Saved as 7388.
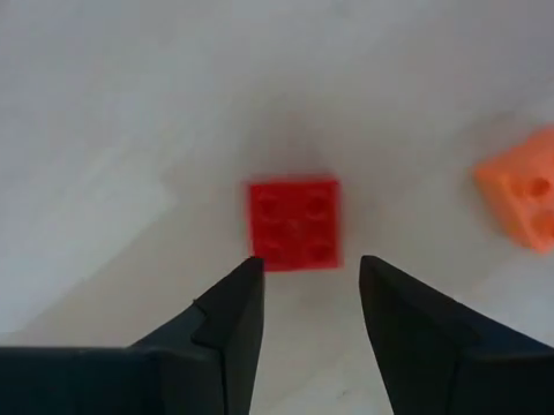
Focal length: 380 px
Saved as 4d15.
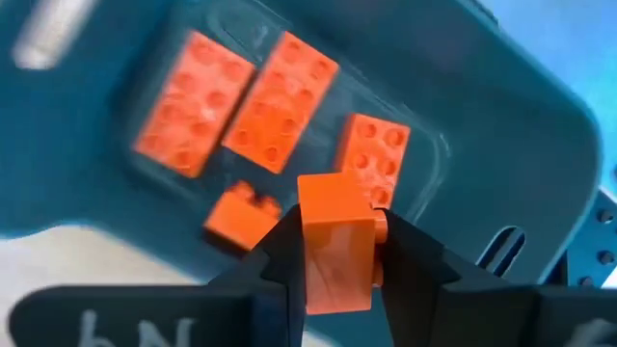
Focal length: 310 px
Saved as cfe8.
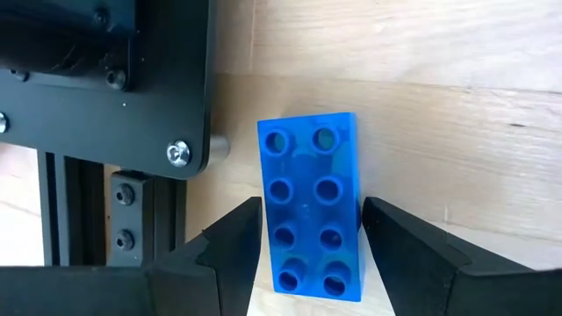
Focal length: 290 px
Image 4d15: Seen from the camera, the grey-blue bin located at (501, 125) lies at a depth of 16 centimetres.
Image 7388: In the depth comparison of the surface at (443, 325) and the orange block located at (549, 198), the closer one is the surface at (443, 325).
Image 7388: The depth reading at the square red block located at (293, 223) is 12 centimetres.
